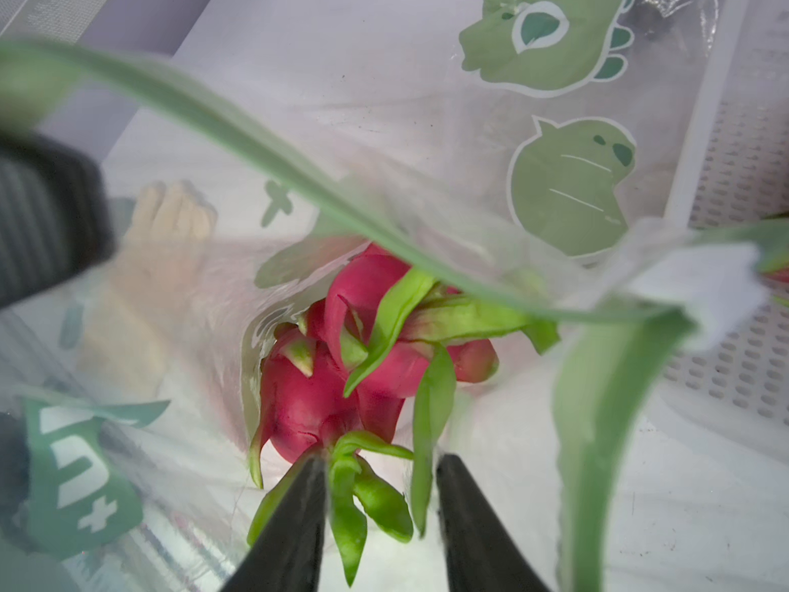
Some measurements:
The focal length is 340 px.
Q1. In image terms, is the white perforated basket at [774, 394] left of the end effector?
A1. no

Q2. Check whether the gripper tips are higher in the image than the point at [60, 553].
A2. yes

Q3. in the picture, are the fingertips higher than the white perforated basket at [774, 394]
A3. no

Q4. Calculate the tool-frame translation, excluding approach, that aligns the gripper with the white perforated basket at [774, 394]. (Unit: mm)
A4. right by 307 millimeters, down by 105 millimeters

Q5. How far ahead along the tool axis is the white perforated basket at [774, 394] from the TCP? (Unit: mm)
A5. about 140 millimeters

